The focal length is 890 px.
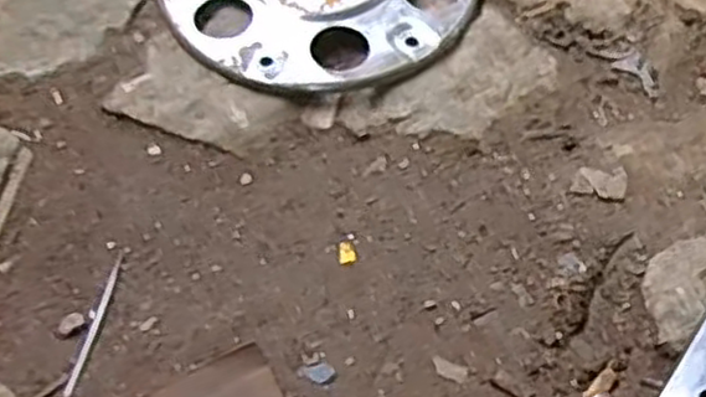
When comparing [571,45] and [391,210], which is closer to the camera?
[391,210]

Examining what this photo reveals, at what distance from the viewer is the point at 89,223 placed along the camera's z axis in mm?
664

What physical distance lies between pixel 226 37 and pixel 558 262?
31.6 centimetres

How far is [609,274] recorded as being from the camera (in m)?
0.628

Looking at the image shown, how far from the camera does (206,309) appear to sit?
62.5 centimetres

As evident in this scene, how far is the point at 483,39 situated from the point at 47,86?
1.136ft

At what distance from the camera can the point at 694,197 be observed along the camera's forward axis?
64.8 centimetres

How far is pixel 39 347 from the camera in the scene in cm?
61.2

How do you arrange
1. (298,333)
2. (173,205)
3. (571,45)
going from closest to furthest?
(298,333) < (173,205) < (571,45)

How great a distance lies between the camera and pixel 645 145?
68.5 cm

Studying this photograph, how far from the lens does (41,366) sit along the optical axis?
60.5cm

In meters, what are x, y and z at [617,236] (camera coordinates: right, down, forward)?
(0.195, 0.028, 0.639)

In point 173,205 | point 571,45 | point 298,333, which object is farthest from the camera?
point 571,45

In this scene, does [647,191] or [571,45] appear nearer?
[647,191]

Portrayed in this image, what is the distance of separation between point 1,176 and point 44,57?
0.114 metres

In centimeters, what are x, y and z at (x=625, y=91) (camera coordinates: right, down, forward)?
(22.6, -8.9, 72.2)

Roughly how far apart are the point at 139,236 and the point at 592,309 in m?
0.329

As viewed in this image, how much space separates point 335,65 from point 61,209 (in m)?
0.232

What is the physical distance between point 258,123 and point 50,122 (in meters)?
0.157

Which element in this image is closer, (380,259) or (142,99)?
(380,259)

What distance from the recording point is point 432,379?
59.3 cm

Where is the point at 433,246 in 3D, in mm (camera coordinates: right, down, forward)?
(59, 35, 648)

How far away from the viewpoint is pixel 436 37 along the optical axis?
729 mm
